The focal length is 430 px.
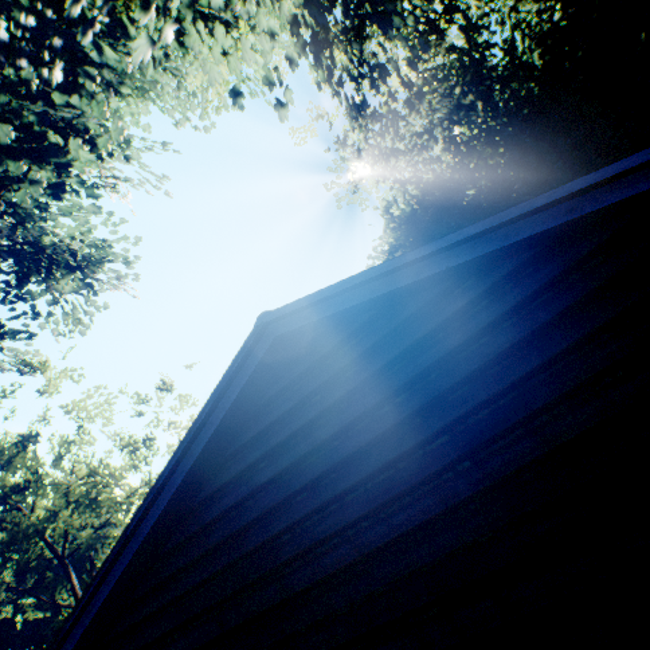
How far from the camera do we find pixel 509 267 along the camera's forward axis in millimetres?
3420

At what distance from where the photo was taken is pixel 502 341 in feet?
10.9

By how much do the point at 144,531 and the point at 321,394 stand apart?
2253 millimetres

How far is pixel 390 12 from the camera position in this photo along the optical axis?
18.2 ft

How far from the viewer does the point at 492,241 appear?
300cm

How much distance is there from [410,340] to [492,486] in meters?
1.22

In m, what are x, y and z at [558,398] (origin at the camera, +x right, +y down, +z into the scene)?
(1.56, 0.48, 3.06)

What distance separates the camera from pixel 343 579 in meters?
3.63

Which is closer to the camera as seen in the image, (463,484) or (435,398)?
(463,484)

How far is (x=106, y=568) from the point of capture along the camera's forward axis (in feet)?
14.5

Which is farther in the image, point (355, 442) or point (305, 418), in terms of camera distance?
point (305, 418)

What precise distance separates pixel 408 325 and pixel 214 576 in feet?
10.2

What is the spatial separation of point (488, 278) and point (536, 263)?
0.35 m

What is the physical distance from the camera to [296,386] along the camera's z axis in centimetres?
434

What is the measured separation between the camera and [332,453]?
155 inches

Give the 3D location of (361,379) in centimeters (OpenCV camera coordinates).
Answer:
(32, 48, 393)

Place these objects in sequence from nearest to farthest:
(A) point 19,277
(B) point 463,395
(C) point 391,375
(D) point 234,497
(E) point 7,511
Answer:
(B) point 463,395 < (C) point 391,375 < (D) point 234,497 < (E) point 7,511 < (A) point 19,277

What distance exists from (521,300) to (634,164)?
1119 millimetres

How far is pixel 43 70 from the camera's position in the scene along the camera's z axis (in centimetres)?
863

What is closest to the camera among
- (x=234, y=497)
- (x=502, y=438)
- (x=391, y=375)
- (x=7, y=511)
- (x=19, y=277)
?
(x=502, y=438)

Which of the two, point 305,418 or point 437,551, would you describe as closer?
point 437,551

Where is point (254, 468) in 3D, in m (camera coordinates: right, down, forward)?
(-0.71, 1.42, 4.40)

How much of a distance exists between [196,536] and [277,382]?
1.84 metres
